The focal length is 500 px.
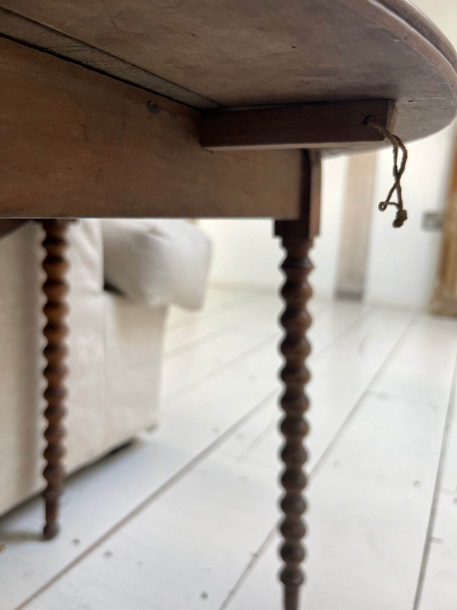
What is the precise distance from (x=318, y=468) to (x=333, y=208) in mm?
2026

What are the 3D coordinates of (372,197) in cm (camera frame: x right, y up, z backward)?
(77, 57, -269)

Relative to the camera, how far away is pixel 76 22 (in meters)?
0.27

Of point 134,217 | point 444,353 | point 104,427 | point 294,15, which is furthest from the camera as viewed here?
point 444,353

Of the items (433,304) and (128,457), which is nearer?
(128,457)

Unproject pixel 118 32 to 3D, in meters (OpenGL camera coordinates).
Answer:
(-0.06, 0.16, -0.29)

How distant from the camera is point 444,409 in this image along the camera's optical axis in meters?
1.34

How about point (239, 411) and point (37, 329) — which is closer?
point (37, 329)

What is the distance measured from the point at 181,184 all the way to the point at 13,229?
39 centimetres

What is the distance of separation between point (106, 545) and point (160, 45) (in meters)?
0.71

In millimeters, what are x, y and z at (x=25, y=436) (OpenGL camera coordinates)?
(-323, -209, -800)

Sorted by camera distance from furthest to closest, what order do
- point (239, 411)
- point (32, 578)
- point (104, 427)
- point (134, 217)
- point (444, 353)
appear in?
point (444, 353) > point (239, 411) > point (104, 427) > point (32, 578) > point (134, 217)

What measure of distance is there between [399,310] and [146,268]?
6.78ft

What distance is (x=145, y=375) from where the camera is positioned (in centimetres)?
106

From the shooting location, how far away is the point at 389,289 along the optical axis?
272cm

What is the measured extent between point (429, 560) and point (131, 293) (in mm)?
657

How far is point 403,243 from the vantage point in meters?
2.64

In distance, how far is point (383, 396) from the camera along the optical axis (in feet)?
4.71

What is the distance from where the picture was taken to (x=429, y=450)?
111 centimetres

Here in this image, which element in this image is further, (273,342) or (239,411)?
(273,342)

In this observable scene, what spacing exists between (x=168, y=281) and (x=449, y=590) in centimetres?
65

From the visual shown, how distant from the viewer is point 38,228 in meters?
0.77

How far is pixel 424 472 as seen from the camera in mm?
1017
